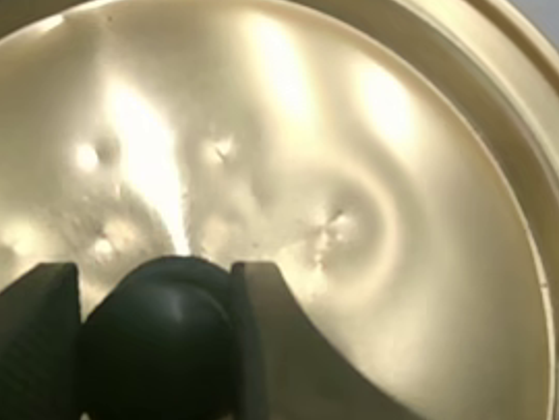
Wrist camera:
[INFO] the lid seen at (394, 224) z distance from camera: 15.0 centimeters
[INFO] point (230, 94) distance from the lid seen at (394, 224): 3.9 centimeters
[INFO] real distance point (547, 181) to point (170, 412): 7.5 centimeters
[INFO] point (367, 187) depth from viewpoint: 15.1 centimeters
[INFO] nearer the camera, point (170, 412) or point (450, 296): point (170, 412)
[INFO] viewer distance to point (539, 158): 14.3 centimeters
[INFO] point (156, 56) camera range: 15.1 centimeters
